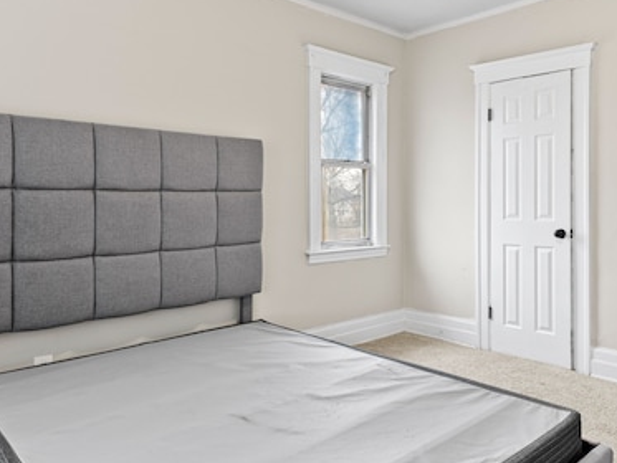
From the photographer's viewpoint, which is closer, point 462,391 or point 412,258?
point 462,391

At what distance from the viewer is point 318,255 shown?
12.9 feet

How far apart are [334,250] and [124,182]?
1.68 metres

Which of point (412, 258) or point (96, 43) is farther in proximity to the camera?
point (412, 258)

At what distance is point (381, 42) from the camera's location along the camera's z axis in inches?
171

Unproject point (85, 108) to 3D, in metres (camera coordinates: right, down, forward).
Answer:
(-1.12, -0.62, 2.90)

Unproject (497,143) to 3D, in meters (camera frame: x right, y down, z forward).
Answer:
(1.40, -0.65, 3.86)

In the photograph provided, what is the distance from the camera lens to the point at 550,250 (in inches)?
141

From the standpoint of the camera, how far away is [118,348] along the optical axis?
118 inches

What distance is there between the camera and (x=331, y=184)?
4.16m

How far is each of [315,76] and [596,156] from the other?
1989 millimetres

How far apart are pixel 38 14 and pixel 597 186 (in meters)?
3.30

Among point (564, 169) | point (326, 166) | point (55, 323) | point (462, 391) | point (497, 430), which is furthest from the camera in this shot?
point (326, 166)

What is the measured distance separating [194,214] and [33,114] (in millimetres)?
892

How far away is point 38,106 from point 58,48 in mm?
309

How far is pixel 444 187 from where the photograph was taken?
14.0 ft

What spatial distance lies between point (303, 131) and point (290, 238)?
2.50 ft

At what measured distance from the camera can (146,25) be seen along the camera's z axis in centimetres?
309

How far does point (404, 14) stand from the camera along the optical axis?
4026 millimetres

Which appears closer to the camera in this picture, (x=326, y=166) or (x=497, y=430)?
(x=497, y=430)

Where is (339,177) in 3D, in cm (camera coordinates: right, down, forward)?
(26, -42, 422)

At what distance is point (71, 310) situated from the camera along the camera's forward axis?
271 cm

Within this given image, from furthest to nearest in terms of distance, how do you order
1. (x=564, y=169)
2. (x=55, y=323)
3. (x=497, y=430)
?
(x=564, y=169), (x=55, y=323), (x=497, y=430)
